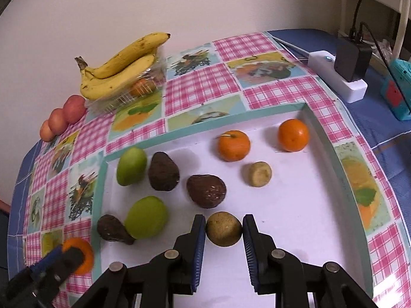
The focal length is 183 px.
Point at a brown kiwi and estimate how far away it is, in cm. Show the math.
Pixel: (223, 228)
Endpoints: (223, 211), (223, 247)
Size in the image = 247 − 211 = 36 px
True size ≈ 2.5 cm
Depth = focal length × true size / size in the image = 183 × 2.5 / 36 = 12.7 cm
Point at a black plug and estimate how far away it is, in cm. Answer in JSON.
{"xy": [346, 72], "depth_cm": 19.6}
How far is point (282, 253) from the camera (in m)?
0.07
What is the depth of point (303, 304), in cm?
4.6
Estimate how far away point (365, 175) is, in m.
0.17
